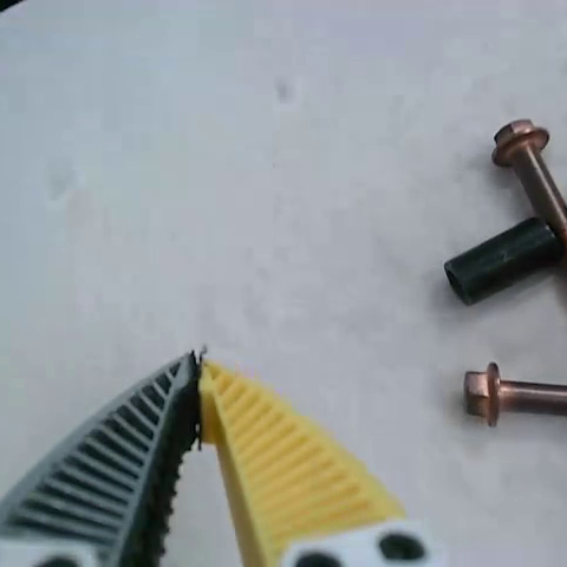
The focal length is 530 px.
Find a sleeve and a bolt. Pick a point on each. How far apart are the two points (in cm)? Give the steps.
Sleeve: pixel (503, 261), depth ≈ 19.1 cm
Bolt: pixel (536, 396), depth ≈ 17.6 cm
Difference in the image plane ≈ 4.5 cm
Depth difference = 19.1 − 17.6 = 1.5 cm
Straight-line distance = √(difference in the image plane² + depth difference²) = √(4.5² + 1.5²) = 4.7 cm
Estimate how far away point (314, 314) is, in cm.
22.5
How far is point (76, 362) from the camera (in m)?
0.28
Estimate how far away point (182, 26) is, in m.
0.34
